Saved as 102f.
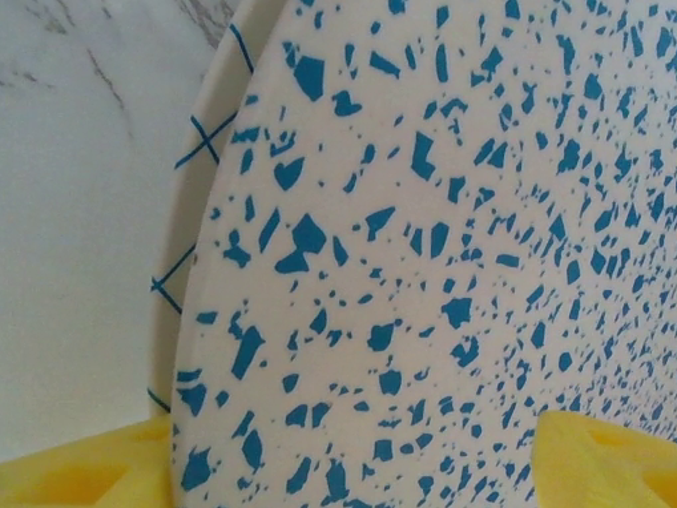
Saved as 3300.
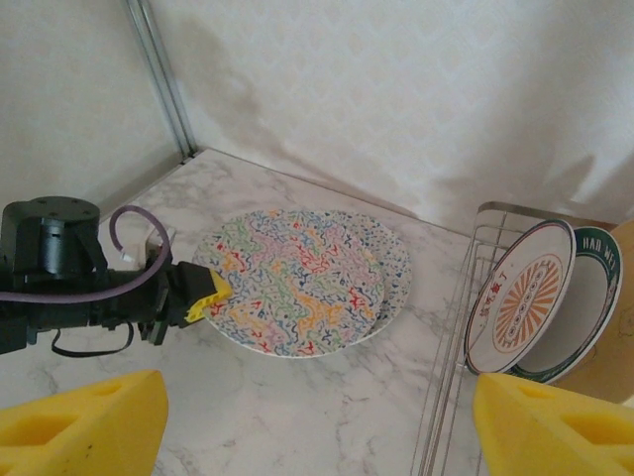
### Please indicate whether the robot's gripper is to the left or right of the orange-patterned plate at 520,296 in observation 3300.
left

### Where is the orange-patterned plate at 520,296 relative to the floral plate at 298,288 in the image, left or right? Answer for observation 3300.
right

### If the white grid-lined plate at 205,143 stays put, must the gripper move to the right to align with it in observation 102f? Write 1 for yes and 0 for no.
0

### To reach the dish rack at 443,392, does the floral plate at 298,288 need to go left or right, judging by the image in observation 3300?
right

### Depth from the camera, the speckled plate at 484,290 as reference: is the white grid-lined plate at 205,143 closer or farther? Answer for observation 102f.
closer

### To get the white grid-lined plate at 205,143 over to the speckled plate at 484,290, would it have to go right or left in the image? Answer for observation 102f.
right

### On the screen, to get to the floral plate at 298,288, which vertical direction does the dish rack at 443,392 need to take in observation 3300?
up

